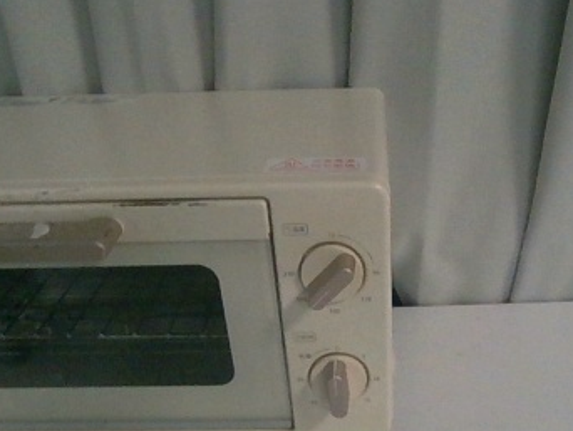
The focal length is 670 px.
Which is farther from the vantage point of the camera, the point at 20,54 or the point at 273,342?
the point at 20,54

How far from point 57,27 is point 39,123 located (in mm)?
90

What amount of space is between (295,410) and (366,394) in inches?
1.74

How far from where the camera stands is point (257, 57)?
1.720ft

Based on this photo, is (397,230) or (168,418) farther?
(397,230)

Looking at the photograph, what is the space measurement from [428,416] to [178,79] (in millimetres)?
319

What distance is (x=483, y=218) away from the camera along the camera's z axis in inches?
22.08

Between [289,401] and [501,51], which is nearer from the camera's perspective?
[289,401]

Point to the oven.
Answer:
(104,272)

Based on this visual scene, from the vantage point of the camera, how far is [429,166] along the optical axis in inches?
21.23

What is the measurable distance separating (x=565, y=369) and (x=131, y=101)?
39.5cm

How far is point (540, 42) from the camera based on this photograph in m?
0.497

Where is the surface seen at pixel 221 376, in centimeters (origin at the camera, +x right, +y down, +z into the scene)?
(-3.9, 9.8, 40.4)

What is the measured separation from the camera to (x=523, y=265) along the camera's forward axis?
57.5 centimetres

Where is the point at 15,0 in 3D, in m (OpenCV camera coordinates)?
(-0.193, -0.153, 0.524)

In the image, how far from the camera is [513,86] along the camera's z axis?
512 millimetres

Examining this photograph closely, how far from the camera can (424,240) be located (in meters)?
0.572

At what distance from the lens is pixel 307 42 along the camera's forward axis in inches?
20.38
